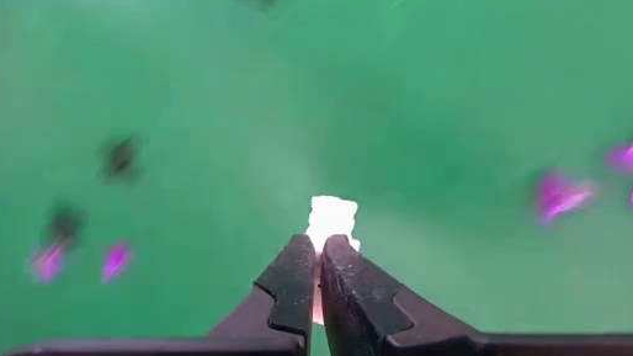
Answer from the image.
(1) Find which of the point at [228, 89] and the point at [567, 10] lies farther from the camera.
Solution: The point at [228, 89].
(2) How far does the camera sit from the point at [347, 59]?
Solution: Roughly 8.2 inches.
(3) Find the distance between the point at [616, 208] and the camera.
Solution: Roughly 7.3 inches.
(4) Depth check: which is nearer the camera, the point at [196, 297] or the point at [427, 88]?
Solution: The point at [427, 88].
